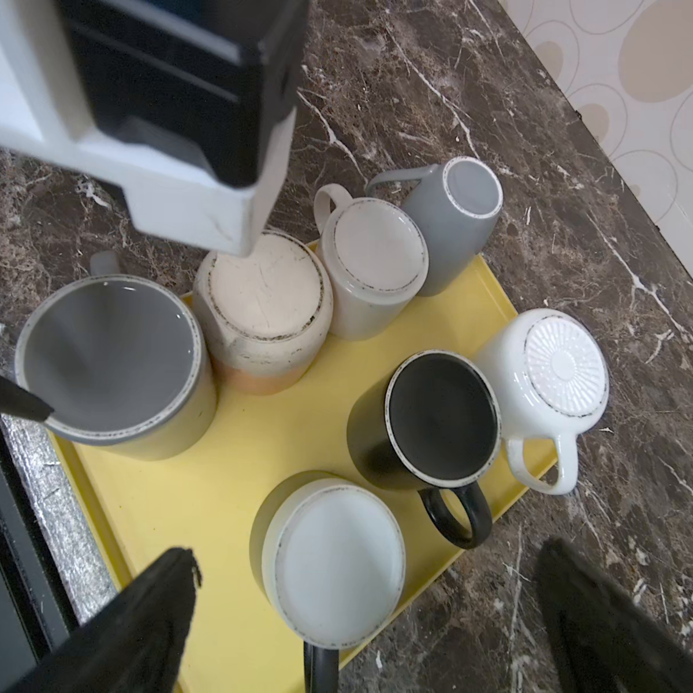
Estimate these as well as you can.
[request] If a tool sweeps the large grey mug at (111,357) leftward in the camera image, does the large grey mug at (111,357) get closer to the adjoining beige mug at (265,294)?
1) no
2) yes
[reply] 1) no
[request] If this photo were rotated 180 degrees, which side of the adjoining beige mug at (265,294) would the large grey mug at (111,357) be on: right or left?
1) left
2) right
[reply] 2) right
